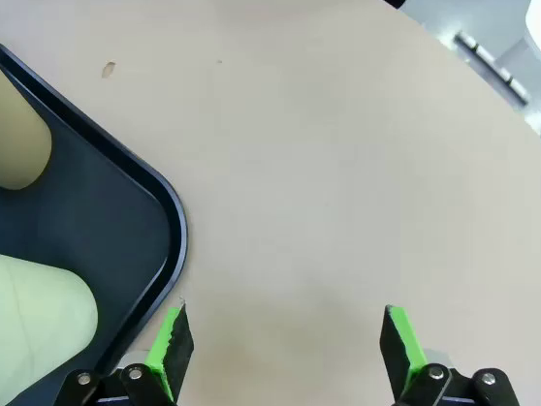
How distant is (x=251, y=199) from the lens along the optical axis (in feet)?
0.844

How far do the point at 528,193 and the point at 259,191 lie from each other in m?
0.272

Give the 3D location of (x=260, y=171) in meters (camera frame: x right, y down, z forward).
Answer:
(-0.008, -0.024, 0.262)

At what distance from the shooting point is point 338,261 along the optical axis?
25.5 centimetres

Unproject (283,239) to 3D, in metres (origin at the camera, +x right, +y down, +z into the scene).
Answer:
(0.009, 0.027, 0.254)

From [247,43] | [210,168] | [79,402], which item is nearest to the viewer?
[79,402]

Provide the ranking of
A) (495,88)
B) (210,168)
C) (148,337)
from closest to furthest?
(148,337), (210,168), (495,88)

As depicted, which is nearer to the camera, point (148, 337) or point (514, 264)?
point (148, 337)

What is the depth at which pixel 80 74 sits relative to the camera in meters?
0.263

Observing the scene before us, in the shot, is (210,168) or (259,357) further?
(210,168)

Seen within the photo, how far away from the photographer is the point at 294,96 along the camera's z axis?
278 millimetres

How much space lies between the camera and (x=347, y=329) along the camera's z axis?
245 millimetres

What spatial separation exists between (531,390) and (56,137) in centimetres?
50.6

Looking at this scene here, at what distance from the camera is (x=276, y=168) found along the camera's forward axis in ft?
0.866

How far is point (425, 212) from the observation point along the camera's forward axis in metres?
0.271

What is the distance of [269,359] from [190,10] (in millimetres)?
304

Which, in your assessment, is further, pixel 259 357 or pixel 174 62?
pixel 174 62

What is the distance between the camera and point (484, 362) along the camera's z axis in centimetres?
25.0

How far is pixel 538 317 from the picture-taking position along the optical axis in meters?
0.265

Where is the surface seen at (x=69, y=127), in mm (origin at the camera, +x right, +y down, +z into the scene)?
(-164, -63, 251)

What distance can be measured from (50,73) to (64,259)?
6.68 inches

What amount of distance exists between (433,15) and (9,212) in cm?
186.0

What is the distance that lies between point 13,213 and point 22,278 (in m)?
0.131
